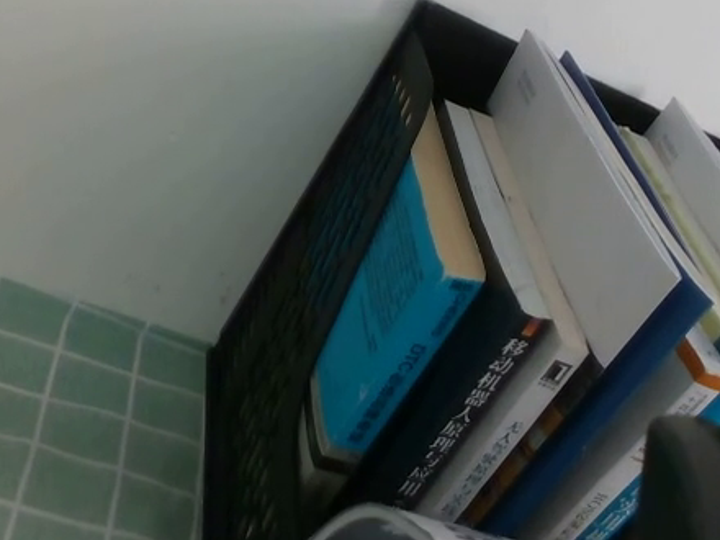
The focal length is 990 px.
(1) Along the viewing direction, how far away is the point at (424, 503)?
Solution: Its depth is about 45.9 cm.
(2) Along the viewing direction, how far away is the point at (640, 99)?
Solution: Its depth is about 61.6 cm.
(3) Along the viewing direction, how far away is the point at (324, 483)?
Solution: Its depth is about 49.0 cm.
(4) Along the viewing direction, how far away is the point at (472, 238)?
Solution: Its depth is about 45.0 cm.
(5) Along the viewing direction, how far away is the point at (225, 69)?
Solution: Its depth is about 57.5 cm.
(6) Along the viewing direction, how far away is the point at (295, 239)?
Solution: Its depth is about 62.0 cm.
